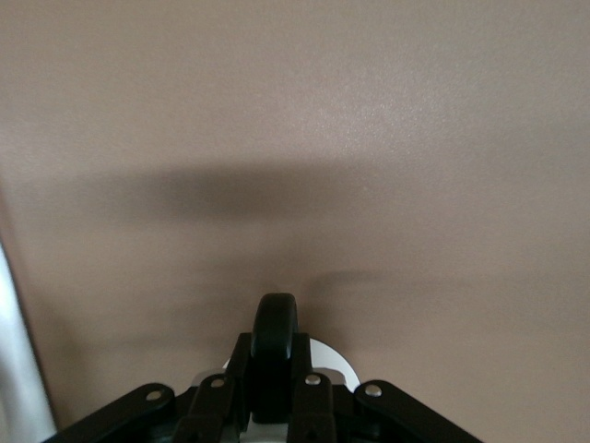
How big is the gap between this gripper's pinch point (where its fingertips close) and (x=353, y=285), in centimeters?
5.8

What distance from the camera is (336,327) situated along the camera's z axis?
0.202 meters

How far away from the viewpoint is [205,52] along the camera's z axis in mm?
174

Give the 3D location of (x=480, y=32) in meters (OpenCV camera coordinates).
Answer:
(0.088, -0.091, 0.168)

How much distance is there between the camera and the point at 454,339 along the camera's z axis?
7.87 inches

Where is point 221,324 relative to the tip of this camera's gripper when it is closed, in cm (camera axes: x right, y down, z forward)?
(-3.2, -0.2, 3.9)

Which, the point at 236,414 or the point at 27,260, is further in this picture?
the point at 27,260

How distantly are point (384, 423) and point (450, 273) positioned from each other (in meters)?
0.115

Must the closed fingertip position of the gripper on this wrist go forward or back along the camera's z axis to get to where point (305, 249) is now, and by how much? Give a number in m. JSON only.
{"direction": "forward", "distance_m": 0.028}

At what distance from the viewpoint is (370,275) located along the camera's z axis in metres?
0.193

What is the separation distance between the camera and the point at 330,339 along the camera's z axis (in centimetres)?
20.4

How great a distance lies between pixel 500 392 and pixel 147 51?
267 millimetres

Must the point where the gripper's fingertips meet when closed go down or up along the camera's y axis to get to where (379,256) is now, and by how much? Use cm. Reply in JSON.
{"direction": "up", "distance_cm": 4.2}

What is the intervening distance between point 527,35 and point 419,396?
200mm

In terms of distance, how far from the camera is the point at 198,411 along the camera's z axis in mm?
99

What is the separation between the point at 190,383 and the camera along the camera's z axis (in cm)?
21.2

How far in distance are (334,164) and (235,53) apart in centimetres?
7.3

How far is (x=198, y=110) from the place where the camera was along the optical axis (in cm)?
17.9

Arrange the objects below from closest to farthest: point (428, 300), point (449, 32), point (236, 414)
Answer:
point (236, 414) → point (449, 32) → point (428, 300)

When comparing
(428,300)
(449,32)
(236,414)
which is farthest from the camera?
(428,300)

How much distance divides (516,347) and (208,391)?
0.176m

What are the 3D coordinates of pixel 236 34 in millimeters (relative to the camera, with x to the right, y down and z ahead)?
(-29, -91, 172)

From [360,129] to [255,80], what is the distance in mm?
57

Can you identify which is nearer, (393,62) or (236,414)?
(236,414)

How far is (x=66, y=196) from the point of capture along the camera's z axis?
18.7 centimetres

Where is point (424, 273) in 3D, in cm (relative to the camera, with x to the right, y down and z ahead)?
(6.9, 2.7, 19.2)
